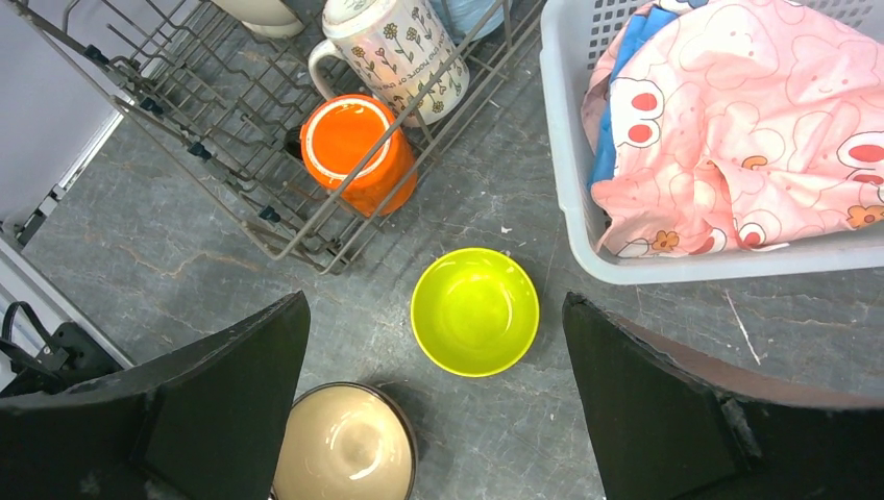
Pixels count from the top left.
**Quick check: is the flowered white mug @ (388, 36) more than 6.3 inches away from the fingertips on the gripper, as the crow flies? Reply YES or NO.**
YES

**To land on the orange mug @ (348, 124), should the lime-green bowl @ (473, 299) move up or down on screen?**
up

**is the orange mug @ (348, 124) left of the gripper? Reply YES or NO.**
YES

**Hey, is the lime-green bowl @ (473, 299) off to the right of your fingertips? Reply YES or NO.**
YES

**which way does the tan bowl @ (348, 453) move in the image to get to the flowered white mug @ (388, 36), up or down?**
up

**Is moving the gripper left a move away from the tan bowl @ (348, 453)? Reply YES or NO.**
NO

